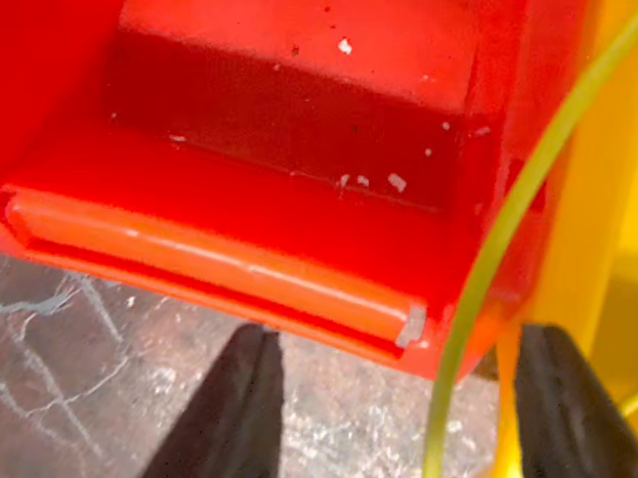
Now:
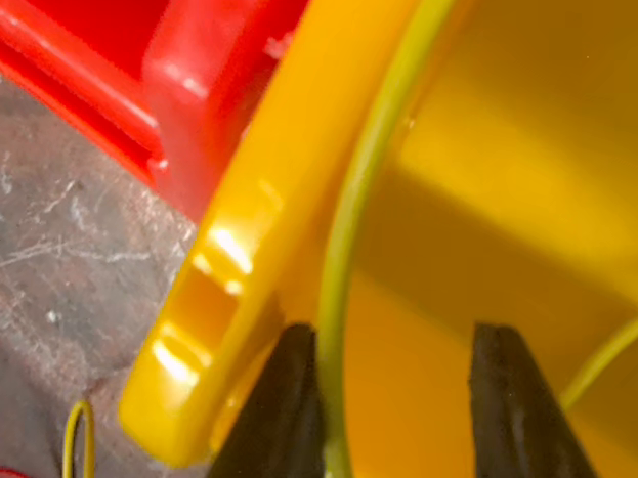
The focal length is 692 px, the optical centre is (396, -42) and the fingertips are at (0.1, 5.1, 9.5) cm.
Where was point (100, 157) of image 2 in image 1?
[292, 352]
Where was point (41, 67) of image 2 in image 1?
[278, 300]
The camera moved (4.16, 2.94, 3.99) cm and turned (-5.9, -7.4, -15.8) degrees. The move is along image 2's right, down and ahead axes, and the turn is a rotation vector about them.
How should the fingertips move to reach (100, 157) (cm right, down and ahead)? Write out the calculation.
In image 1: (292, 352)
Lens distortion: small
Corrected for the turn = (292, 352) rotated by (5.9, 7.4, 15.8) degrees = (297, 229)
Shift in x = 297 - 100 = 197 px
Pixels from centre = 297 - 396 = -99 px
Depth = (focal length * move right - pixels from centre * move ahead) / shift = (692 * 4.16 - (-99) * 3.99) / 197 = (2878.72 - (-395.01)) / 197 = 3273.73 / 197 = 16.6 cm
Right of the camera ~ -7.1 cm
Down from the camera ~ 4.4 cm
From the fingertips = (right, down, depth) - fingertips = (-7.1, 4.4, 16.6) - (0.1, 5.1, 9.5) = (-7.2, -0.7, 7.1) cm
Would the fingertips close on that exact spot? no
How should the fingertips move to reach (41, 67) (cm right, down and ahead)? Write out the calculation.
In image 1: (278, 300)
Lens distortion: small
Corrected for the turn = (278, 300) rotated by (5.9, 7.4, 15.8) degrees = (297, 180)
Shift in x = 297 - 41 = 256 px
Pixels from centre = 297 - 396 = -99 px
Depth = (focal length * move right - pixels from centre * move ahead) / shift = (692 * 4.16 - (-99) * 3.99) / 256 = (2878.72 - (-395.01)) / 256 = 3273.73 / 256 = 12.8 cm
Right of the camera = (x - centre x) * depth / focal length = (41 - 396) * 12.8 / 692 = -6.6 cm
Down from the camera = (y - centre y) * depth / focal length = (67 - (-42)) * 12.8 / 692 = 2.0 cm
From the fingertips = (right, down, depth) - fingertips = (-6.6, 2.0, 12.8) - (0.1, 5.1, 9.5) = (-6.7, -3.1, 3.3) cm
Would the fingertips close on that exact spot? no
